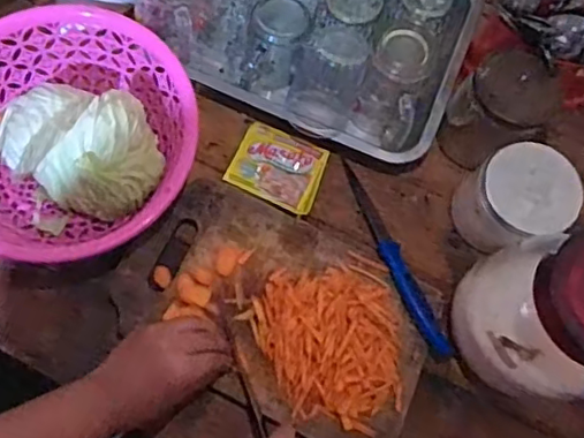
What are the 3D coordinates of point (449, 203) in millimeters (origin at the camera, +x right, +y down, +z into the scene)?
(164, -20, 726)

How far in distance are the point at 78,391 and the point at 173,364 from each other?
7.8 cm

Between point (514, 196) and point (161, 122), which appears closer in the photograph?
point (514, 196)

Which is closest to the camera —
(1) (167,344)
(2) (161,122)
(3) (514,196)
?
(1) (167,344)

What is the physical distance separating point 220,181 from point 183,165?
7.7 centimetres

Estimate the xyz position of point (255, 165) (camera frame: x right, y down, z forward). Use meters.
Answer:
(-0.041, -0.058, 0.700)

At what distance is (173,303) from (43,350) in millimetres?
129

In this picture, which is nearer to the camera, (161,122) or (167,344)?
(167,344)

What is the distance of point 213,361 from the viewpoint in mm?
581

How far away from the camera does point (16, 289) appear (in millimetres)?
639

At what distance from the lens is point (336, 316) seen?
0.639 m

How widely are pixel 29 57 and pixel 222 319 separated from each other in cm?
34.5

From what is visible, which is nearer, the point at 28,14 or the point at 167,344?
the point at 167,344

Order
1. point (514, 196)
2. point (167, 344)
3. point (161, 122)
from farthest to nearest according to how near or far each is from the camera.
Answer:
point (161, 122) → point (514, 196) → point (167, 344)

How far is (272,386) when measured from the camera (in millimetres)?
636

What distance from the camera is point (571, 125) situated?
77.3 centimetres

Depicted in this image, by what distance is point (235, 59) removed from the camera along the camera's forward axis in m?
0.723

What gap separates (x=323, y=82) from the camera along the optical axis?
673mm

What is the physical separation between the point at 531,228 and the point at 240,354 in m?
0.289

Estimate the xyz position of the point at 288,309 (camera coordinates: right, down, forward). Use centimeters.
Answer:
(-0.6, 8.2, 64.7)

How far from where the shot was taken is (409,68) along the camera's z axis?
25.37 inches

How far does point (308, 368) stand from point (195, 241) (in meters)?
0.159

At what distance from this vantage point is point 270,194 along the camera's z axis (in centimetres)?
68.8
